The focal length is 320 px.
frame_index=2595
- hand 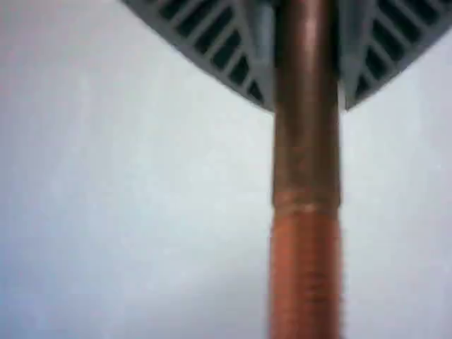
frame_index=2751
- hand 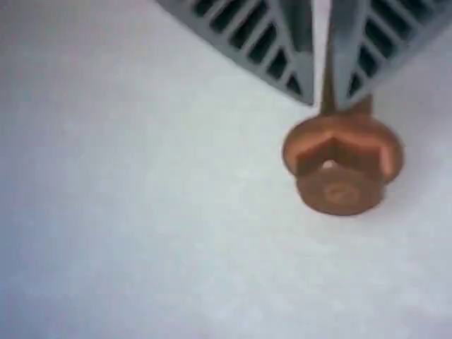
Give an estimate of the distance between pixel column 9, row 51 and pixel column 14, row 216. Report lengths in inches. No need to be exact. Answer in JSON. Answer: {"estimate_in": 3}
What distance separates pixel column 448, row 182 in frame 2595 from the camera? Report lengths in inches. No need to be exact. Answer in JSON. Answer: {"estimate_in": 8}
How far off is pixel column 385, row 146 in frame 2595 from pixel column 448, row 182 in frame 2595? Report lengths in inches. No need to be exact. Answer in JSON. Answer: {"estimate_in": 2}
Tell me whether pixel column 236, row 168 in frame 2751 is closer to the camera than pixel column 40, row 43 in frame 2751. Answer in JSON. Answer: {"estimate": false}
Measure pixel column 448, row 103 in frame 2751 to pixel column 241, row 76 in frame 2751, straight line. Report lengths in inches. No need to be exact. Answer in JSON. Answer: {"estimate_in": 4}
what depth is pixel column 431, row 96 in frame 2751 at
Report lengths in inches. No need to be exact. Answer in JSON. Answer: {"estimate_in": 6}
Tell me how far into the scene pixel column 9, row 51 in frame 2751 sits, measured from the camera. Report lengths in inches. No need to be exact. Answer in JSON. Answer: {"estimate_in": 5}
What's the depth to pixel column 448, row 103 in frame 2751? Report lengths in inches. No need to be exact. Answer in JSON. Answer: {"estimate_in": 6}
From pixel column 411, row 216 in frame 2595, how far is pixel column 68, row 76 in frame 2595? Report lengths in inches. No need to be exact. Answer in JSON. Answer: {"estimate_in": 9}
